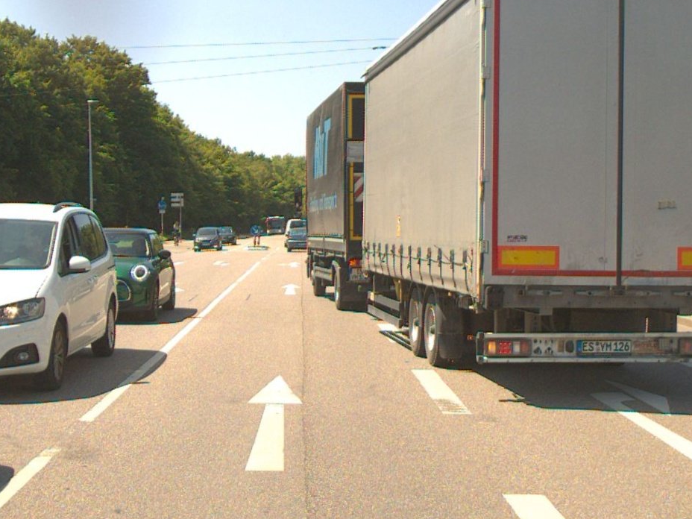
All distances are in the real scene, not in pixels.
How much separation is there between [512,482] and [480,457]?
782 mm

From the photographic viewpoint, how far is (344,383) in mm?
11920

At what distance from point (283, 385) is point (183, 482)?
4.43 m

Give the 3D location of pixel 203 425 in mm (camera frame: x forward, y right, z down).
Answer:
(9331, -1105, 1226)

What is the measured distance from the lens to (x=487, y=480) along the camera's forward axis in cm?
749

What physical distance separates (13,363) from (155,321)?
8675 mm

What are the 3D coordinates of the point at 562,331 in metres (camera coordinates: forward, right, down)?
(12.44, 2.22, 0.70)

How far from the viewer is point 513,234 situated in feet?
33.9

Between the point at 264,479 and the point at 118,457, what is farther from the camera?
the point at 118,457

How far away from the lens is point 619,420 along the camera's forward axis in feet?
33.1

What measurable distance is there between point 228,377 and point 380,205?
4.99 metres

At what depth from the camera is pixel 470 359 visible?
12685 mm

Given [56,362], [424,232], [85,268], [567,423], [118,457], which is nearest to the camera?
[118,457]

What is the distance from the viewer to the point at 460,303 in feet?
42.0

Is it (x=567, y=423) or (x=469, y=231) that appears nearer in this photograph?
(x=567, y=423)

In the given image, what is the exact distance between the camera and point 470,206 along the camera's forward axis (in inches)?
439

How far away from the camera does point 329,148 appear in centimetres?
2192

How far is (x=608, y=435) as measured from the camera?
9.31 meters

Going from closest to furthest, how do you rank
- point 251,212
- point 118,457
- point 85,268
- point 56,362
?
point 118,457 → point 56,362 → point 85,268 → point 251,212

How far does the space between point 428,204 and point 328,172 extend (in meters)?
8.97

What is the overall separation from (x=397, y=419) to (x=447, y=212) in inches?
116

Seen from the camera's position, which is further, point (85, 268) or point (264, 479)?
point (85, 268)

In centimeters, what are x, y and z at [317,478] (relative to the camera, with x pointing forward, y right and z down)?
(743, -18, 128)
